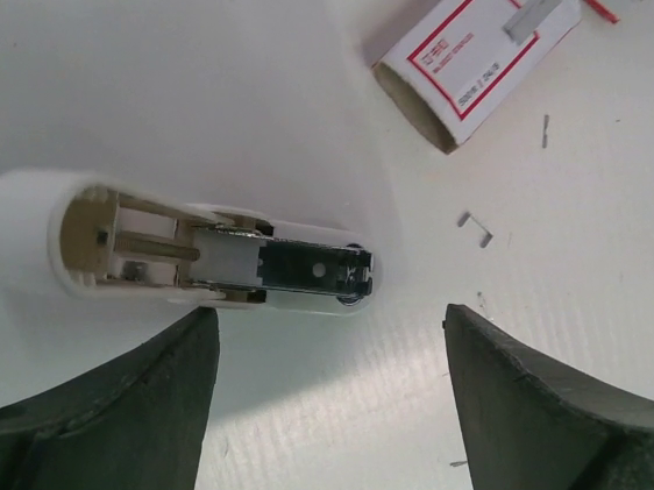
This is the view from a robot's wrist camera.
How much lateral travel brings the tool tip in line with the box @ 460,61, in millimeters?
right: 40 mm
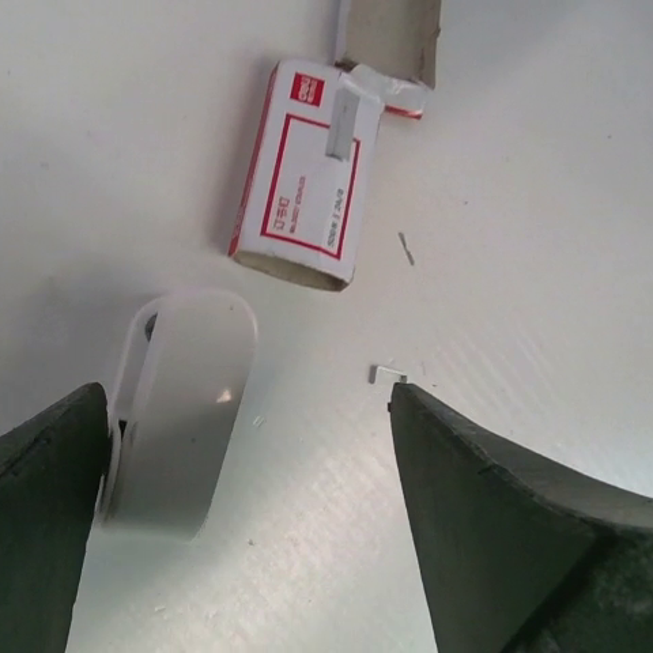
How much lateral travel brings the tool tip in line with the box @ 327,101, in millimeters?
right: 25 mm
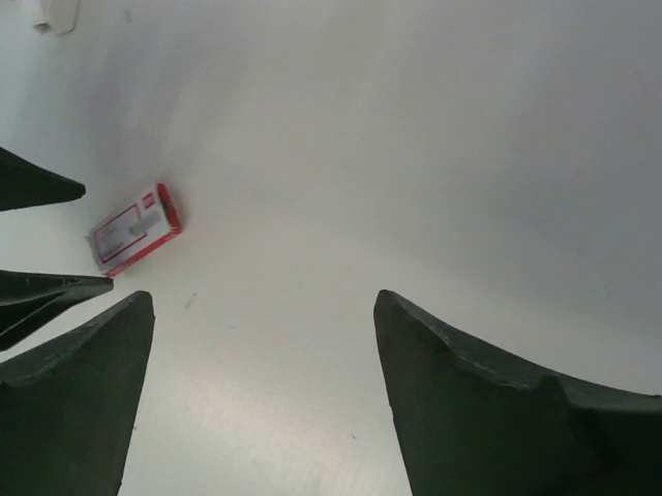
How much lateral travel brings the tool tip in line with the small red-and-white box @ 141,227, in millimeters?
left: 83 mm
